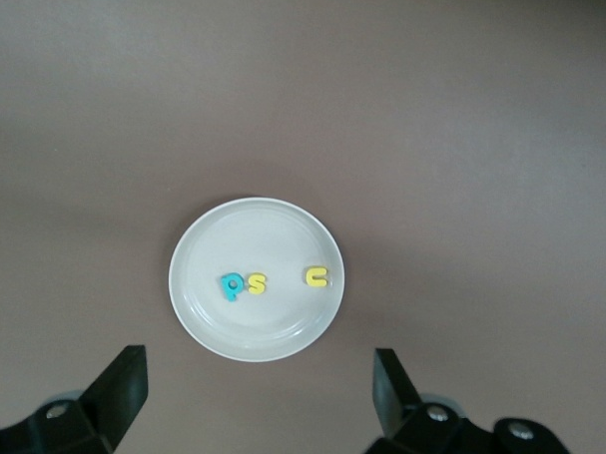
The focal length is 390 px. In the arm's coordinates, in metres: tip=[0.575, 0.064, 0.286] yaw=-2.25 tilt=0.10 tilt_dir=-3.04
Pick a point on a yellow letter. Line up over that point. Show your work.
Yellow letter: pixel (316, 273)
Going straight down, the gripper lands at: (260, 223)
Gap right in the image ≈ 0.065 m
Gap up in the image ≈ -0.062 m
Image right, in the arm's axes = (cos(yaw), sin(yaw)) = (cos(-2.25), sin(-2.25)) = (-0.628, -0.778)
Image up, in the arm's axes = (-sin(yaw), cos(yaw)) = (0.778, -0.628)
Move = gap right * image right + gap up * image up = 0.065 * (-0.628, -0.778) + (-0.062) * (0.778, -0.628) = (-0.089, -0.012) m
New position = tip + move = (0.575, 0.064) + (-0.089, -0.012) = (0.486, 0.052) m
Length of the move = sqrt((-0.089)^2 + (-0.012)^2) = 0.090 m
Lined up before the move (within 0.02 m)? 0.090 >= 0.02, so no
